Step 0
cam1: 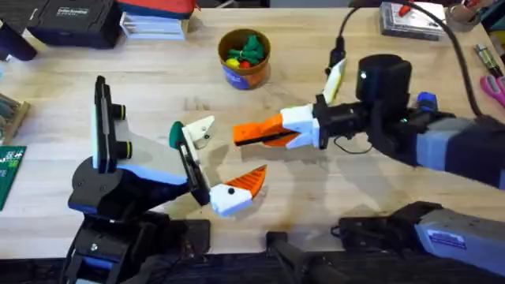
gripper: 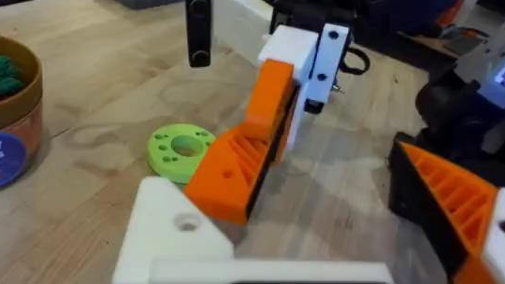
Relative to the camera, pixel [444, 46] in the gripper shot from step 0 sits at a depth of 1.62 meters.
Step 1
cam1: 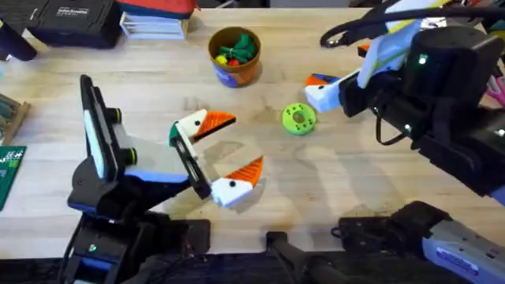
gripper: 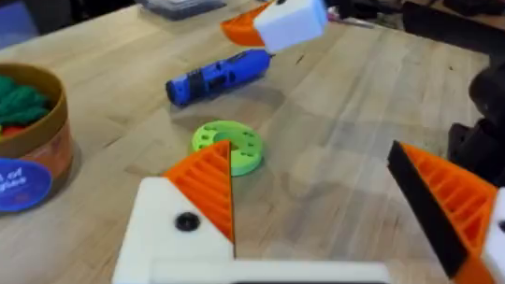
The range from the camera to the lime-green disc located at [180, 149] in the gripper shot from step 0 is 0.41 meters.
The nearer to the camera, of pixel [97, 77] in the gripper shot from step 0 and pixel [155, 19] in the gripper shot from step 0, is pixel [97, 77] in the gripper shot from step 0.
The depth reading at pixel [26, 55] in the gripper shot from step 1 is 0.55 meters.
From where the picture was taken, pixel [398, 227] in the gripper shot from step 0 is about 0.41 meters away.
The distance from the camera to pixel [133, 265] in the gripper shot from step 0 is 0.11 meters.
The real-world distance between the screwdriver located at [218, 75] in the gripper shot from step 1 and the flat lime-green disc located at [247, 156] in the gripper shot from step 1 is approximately 0.17 meters.
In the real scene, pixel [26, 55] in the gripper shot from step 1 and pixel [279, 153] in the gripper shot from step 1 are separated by 0.45 meters, point to point.
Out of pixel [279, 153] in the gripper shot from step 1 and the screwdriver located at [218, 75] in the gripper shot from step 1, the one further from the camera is the screwdriver located at [218, 75] in the gripper shot from step 1.
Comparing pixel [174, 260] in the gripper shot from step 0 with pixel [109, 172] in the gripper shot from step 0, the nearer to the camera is pixel [174, 260] in the gripper shot from step 0.
